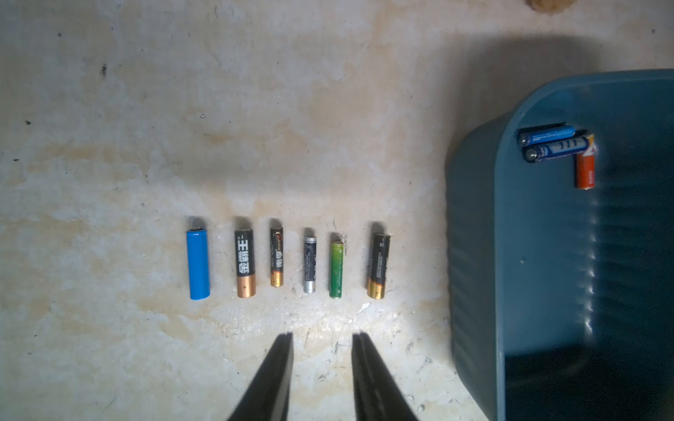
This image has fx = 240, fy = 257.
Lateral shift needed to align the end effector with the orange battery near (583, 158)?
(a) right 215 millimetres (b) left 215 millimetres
(a) right 215 millimetres
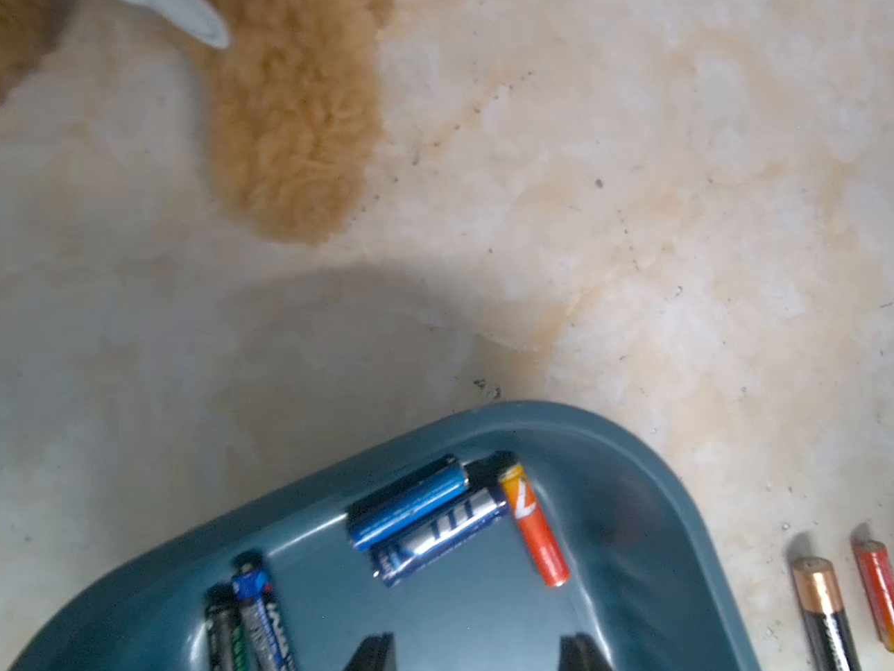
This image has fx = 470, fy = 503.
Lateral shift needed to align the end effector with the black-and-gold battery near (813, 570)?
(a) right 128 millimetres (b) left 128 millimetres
(a) right 128 millimetres
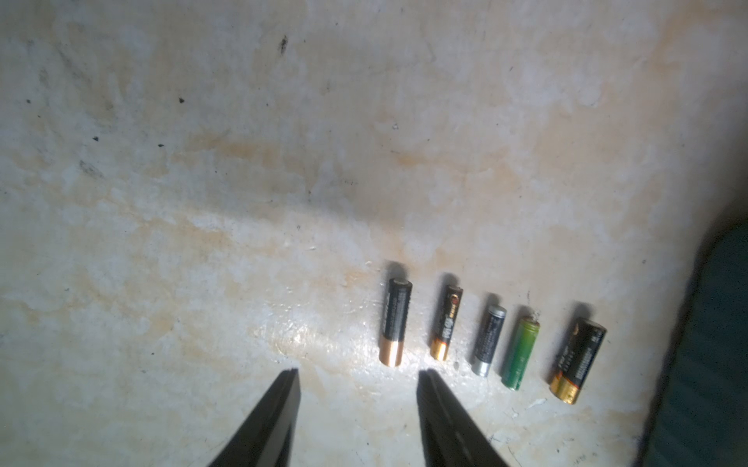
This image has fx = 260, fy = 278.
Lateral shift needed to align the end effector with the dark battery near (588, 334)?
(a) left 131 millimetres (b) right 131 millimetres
(b) right 131 millimetres
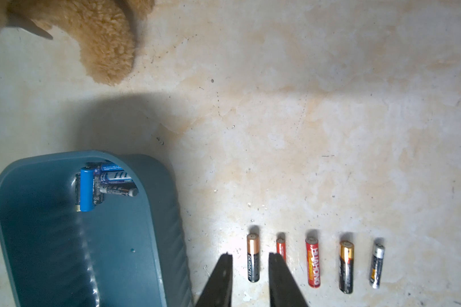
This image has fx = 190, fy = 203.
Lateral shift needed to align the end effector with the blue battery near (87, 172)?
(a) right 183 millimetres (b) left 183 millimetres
(b) left 183 millimetres
